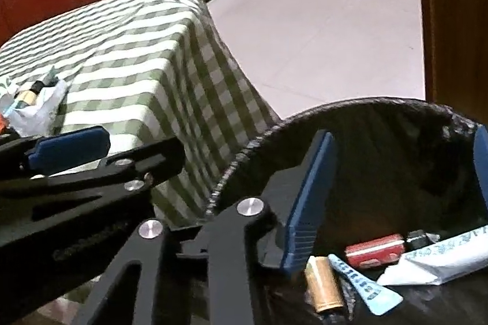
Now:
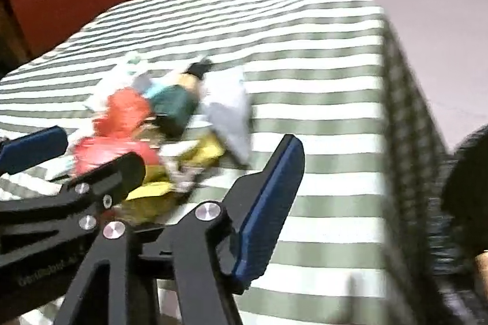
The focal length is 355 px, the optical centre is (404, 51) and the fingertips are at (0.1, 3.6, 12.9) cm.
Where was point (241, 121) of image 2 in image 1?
[45, 129]
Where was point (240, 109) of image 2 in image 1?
[43, 118]
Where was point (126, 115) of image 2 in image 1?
out of view
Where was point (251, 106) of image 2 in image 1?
[58, 115]
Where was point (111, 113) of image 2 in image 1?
out of view
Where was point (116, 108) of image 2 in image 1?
out of view
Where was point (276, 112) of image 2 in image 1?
[75, 119]
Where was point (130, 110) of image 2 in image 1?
out of view
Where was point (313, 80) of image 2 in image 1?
[110, 88]
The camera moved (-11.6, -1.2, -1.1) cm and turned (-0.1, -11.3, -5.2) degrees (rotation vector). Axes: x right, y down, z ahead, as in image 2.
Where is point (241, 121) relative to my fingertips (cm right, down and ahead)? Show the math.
Same point in image 1: (45, 129)
Lens distortion: too large to triangulate
Depth by eye ≈ 18.9 cm
Right of the camera ≈ -9.5 cm
Down from the camera ≈ 4.1 cm
Offset = (right, down, depth) - fingertips = (-9.5, 4.1, 18.9) - (0.1, 3.6, 12.9) = (-9.6, 0.5, 6.0) cm
Would the fingertips close on that exact spot? no
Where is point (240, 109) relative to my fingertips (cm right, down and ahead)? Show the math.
Same point in image 1: (43, 118)
Lens distortion: too large to triangulate
Depth by eye ≈ 19.3 cm
Right of the camera ≈ -9.8 cm
Down from the camera ≈ 3.5 cm
Offset = (right, down, depth) - fingertips = (-9.8, 3.5, 19.3) - (0.1, 3.6, 12.9) = (-9.9, -0.1, 6.4) cm
Would the fingertips close on that exact spot? no
